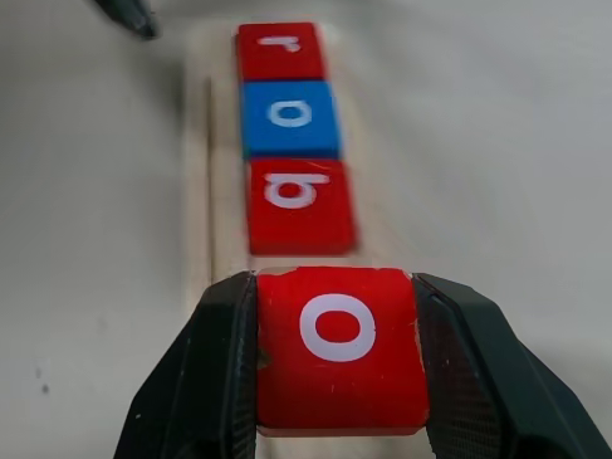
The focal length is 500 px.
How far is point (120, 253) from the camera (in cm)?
14.2
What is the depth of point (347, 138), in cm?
16.4
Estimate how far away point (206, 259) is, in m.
0.137
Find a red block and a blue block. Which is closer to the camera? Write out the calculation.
Red block: at (339, 360), depth ≈ 8.4 cm
Blue block: at (287, 115), depth ≈ 16.0 cm
Depths: 8.4 < 16.0
Closer: red block
